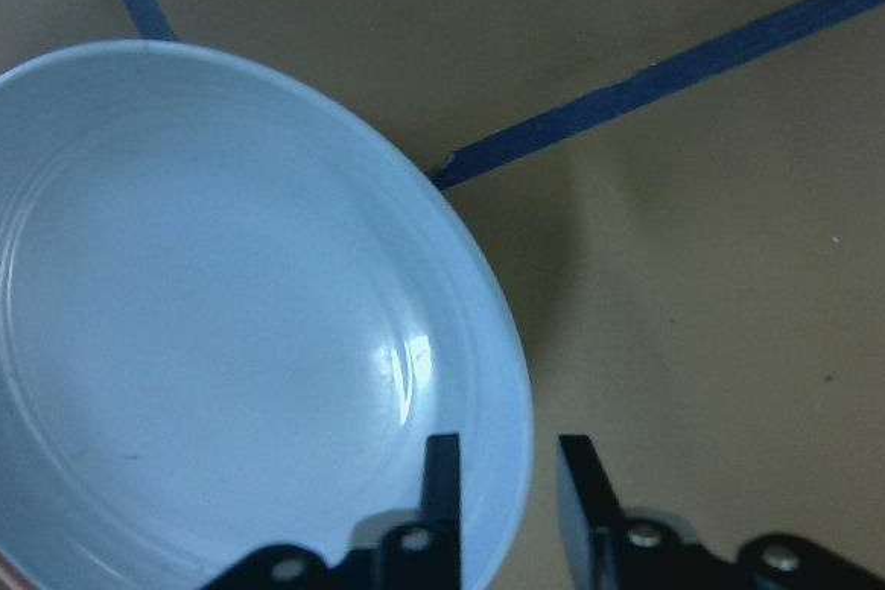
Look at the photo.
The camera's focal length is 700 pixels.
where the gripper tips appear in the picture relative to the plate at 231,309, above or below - Below.
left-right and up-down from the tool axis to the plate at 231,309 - Left 83 mm / up 26 mm.
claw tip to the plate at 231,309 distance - 109 mm.
